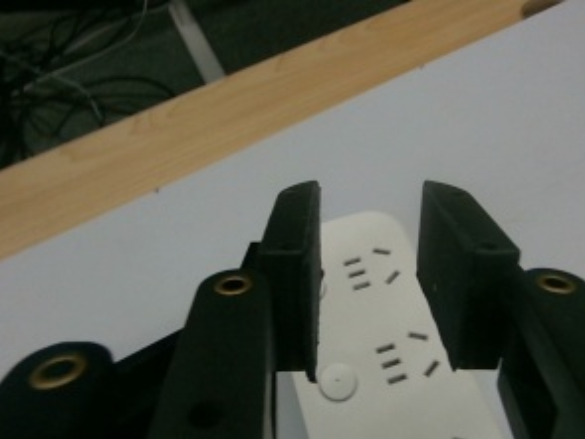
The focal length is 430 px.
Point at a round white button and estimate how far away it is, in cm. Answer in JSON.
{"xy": [336, 382], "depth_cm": 17.0}
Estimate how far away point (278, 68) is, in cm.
35.1
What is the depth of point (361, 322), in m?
0.184
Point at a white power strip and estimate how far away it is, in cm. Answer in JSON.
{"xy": [401, 422], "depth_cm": 16.3}
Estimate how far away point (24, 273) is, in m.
0.241
